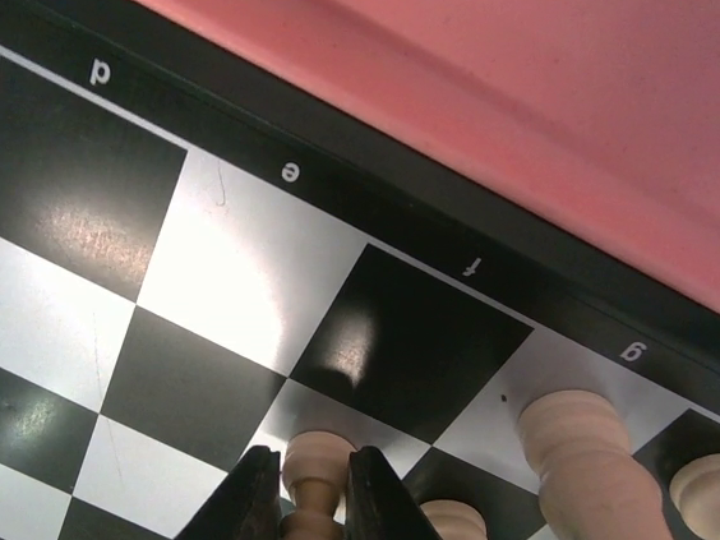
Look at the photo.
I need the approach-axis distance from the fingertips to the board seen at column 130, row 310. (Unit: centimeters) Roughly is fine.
Roughly 1 centimeter
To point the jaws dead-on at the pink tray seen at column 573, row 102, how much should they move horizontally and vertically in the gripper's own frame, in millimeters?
Right: 40 millimeters, then up: 65 millimeters
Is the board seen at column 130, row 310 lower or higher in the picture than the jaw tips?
Higher
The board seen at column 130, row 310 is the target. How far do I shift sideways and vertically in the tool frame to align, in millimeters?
Left: 35 millimeters, then up: 29 millimeters
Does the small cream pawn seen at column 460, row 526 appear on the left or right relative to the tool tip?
Right
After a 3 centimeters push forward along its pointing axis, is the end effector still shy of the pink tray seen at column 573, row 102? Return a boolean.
False
